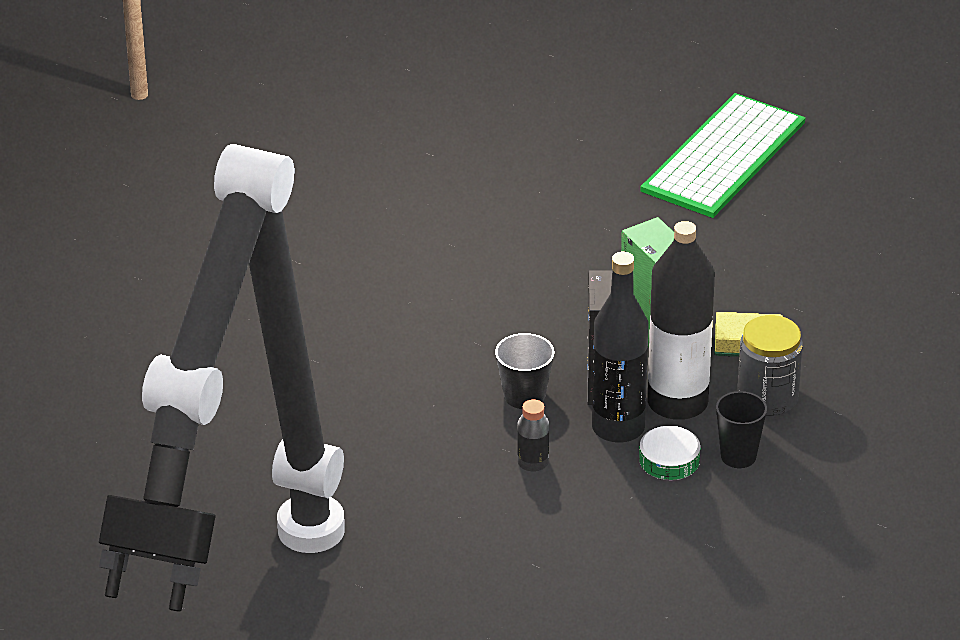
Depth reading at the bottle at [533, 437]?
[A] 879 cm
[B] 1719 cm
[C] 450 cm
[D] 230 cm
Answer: [C] 450 cm
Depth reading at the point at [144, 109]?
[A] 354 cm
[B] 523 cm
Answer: [B] 523 cm
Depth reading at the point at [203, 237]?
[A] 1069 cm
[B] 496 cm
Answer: [B] 496 cm
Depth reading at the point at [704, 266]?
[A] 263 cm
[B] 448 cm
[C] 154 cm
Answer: [B] 448 cm
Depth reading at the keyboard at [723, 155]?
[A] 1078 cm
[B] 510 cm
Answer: [B] 510 cm
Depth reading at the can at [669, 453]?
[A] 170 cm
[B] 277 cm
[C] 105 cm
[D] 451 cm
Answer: [D] 451 cm
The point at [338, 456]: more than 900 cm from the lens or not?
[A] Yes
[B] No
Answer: [B] No
